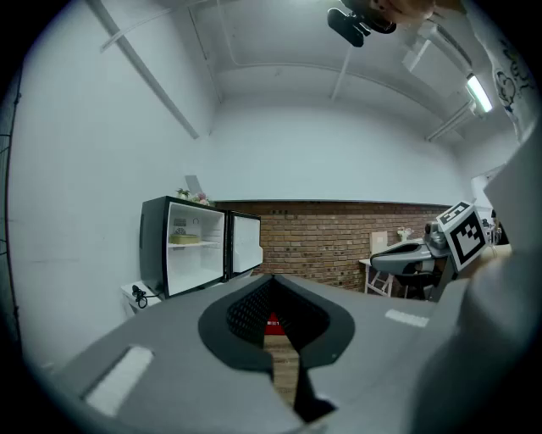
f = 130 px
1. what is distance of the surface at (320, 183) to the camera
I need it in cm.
125.6 cm
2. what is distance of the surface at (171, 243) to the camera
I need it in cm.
55.7 cm
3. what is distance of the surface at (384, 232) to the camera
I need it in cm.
125.8 cm
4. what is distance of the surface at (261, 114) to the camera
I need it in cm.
140.2 cm
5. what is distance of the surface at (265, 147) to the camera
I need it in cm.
133.2 cm
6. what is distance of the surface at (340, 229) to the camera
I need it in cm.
133.9 cm
